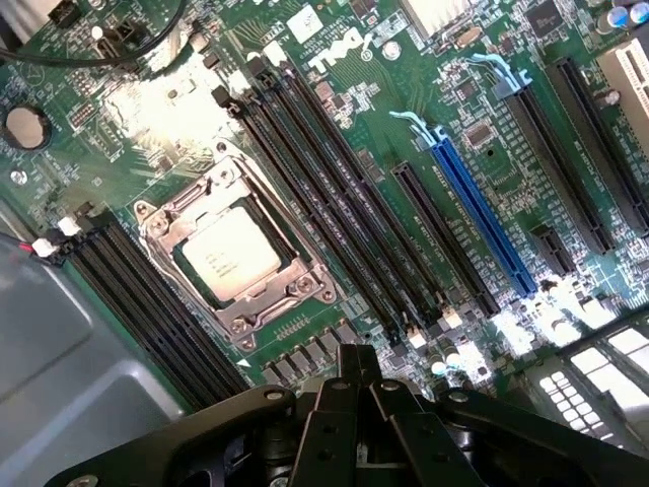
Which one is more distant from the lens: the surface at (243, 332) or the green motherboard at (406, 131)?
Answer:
surface at (243, 332)
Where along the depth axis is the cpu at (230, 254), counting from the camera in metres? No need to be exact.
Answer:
0.21
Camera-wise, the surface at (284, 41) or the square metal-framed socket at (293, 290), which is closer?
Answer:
surface at (284, 41)
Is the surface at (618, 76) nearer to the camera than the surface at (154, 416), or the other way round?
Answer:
surface at (618, 76)
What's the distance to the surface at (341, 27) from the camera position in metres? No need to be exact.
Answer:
0.18
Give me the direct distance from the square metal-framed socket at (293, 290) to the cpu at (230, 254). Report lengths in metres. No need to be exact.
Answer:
0.04
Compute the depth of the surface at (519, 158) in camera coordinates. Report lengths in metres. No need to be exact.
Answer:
0.19
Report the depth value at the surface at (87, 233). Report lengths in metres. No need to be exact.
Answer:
0.21
